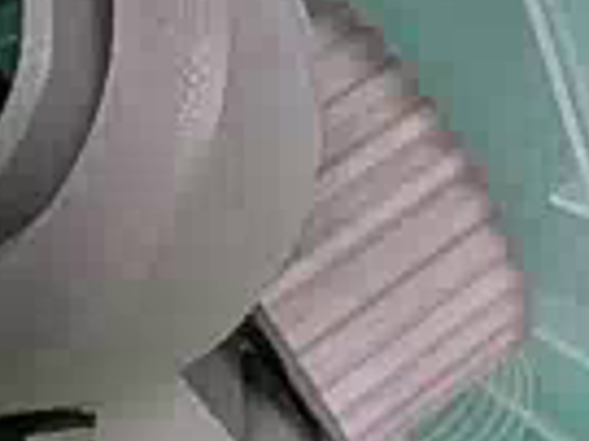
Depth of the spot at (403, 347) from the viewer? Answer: Around 0.187 m.
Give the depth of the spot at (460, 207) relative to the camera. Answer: Around 0.186 m.
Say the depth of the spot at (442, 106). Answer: Around 0.185 m.
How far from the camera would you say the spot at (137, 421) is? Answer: Around 0.185 m.
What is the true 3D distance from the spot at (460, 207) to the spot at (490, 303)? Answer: Around 0.023 m.
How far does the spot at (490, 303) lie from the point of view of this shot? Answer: Around 0.194 m.
